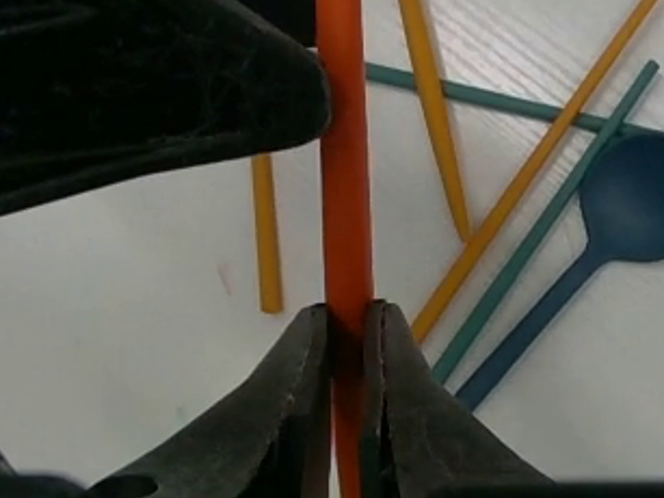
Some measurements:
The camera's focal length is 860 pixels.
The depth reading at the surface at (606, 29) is 28.8 centimetres.
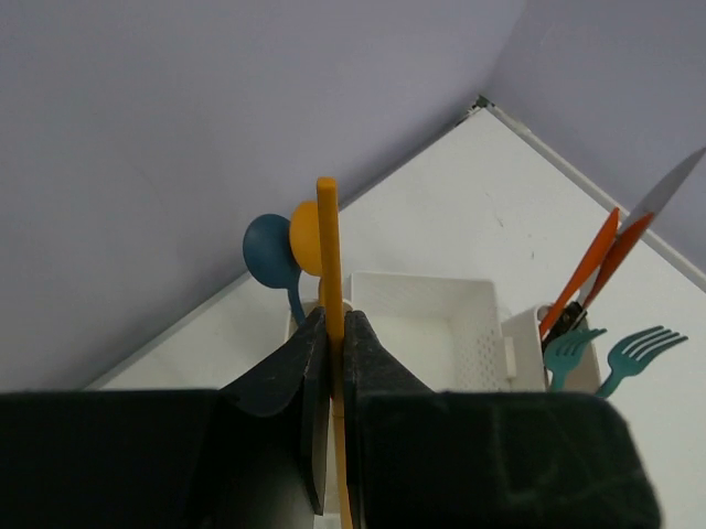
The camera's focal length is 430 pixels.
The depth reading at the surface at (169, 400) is 3.3 centimetres.
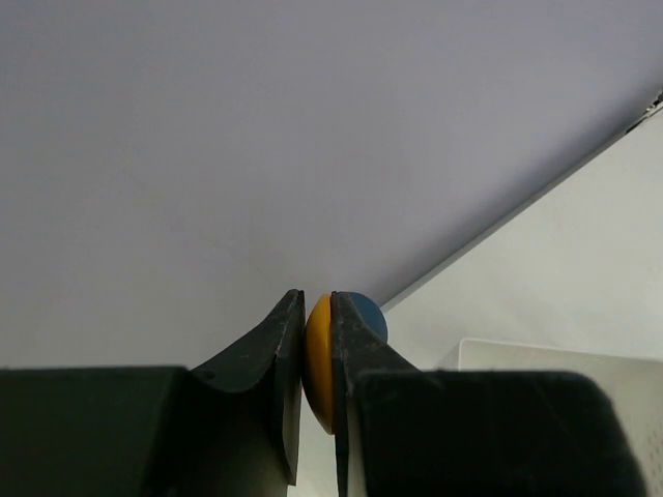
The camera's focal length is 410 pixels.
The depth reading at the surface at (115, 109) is 16.4 centimetres.
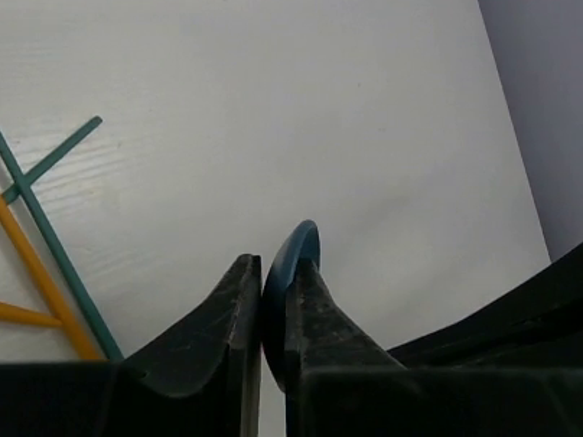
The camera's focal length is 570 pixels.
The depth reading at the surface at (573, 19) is 64.9 centimetres.
